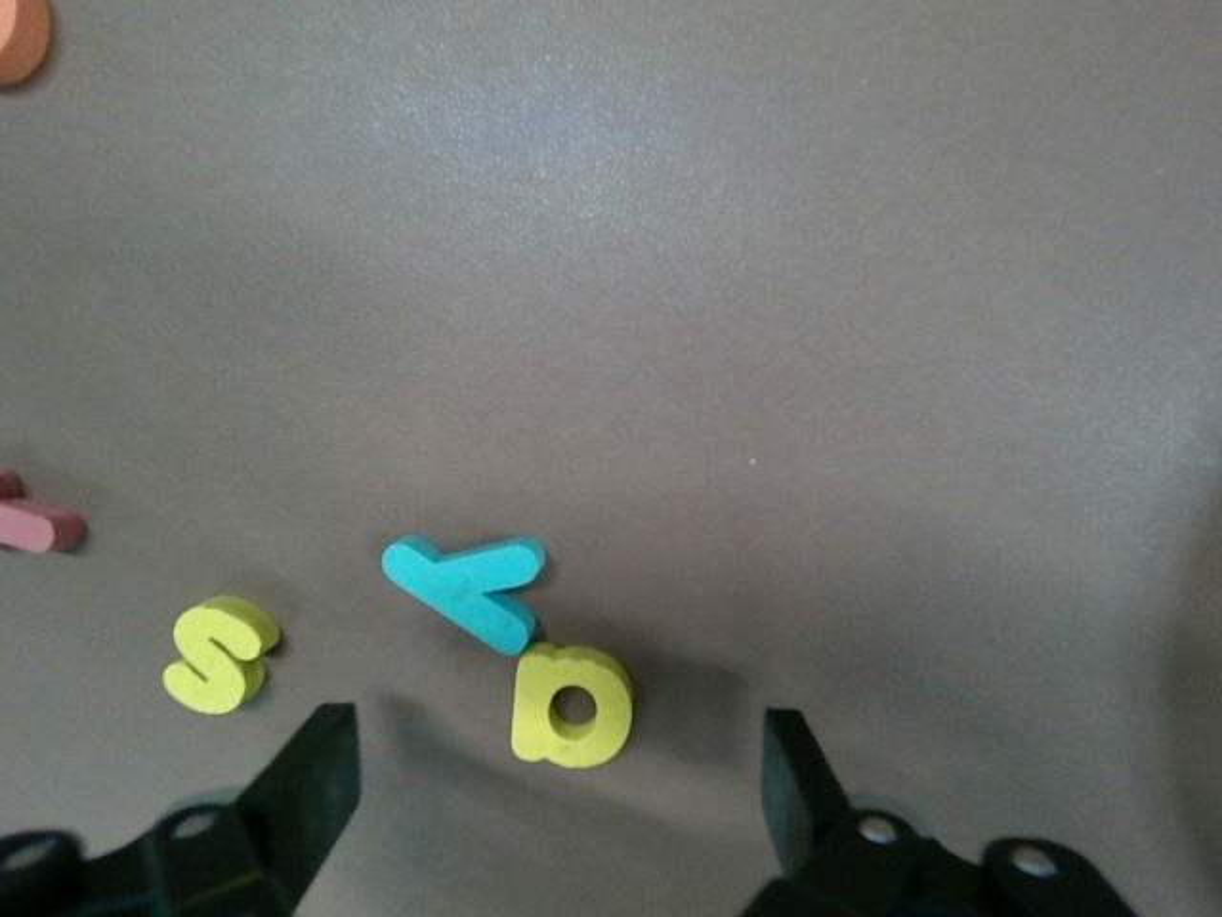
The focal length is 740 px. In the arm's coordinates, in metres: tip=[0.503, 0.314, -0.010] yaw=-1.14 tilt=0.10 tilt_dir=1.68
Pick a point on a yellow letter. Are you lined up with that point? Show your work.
Yellow letter: pixel (548, 669)
Spot straight below the gripper: (567, 730)
Error right in the image ≈ -0.002 m
Error up in the image ≈ 0.017 m
Image right, in the arm's axes = (cos(yaw), sin(yaw)) = (cos(-1.14), sin(-1.14)) = (0.418, -0.909)
Image up, in the arm's axes = (-sin(yaw), cos(yaw)) = (0.909, 0.418)
Move = error right × image right + error up × image up = -0.002 × (0.418, -0.909) + 0.017 × (0.909, 0.418) = (0.015, 0.009) m
Target = tip + move = (0.503, 0.314) + (0.015, 0.009) = (0.518, 0.323) m
Length of the move = √(0.015² + 0.009²) = 0.017 m
Lined up (within 0.02 m)? 0.017 < 0.02, so yes
